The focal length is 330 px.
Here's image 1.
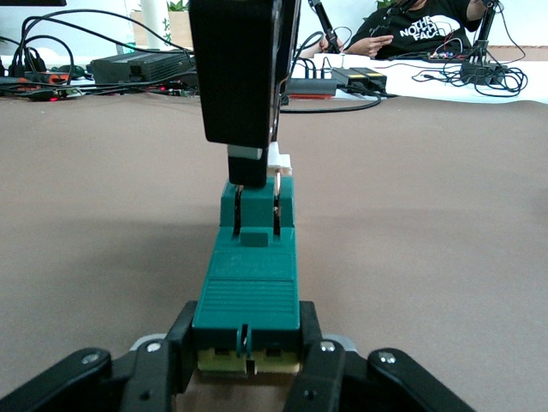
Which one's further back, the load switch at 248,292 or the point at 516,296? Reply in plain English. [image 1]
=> The point at 516,296 is more distant.
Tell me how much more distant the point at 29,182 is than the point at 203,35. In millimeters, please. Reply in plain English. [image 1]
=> Looks like 184 mm.
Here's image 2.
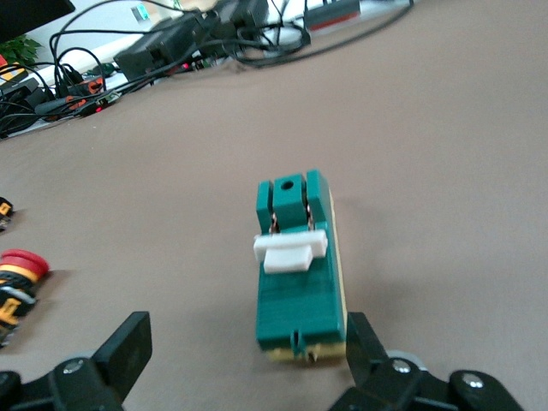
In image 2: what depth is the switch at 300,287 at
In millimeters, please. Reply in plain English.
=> Looks like 173 mm.
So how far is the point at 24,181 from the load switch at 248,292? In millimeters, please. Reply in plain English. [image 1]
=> roughly 282 mm
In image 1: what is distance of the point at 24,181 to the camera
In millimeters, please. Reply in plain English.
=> 305 mm or so.
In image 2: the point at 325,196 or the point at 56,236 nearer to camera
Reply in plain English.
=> The point at 325,196.
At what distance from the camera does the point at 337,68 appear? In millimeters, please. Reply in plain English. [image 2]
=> Somewhere near 418 mm.
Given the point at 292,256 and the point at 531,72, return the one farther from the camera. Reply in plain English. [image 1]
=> I'd go with the point at 531,72.
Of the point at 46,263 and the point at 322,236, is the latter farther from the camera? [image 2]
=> no
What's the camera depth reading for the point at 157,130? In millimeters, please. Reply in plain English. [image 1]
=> Its depth is about 435 mm.
